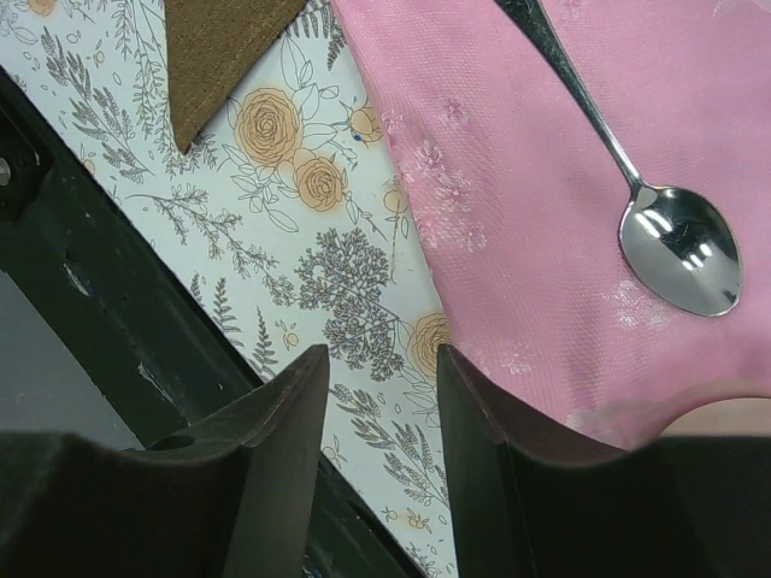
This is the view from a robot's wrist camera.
**Along the direction of approach, how far does the spoon at pixel (675, 247) lie ahead of the tips? Measure in cm. Just the number.**
4.6

**How far do the fingertips need to slide left or right to match up with the spoon at pixel (675, 247)? Measure in cm. Just the number. Use signs: + is right.**
+11.0

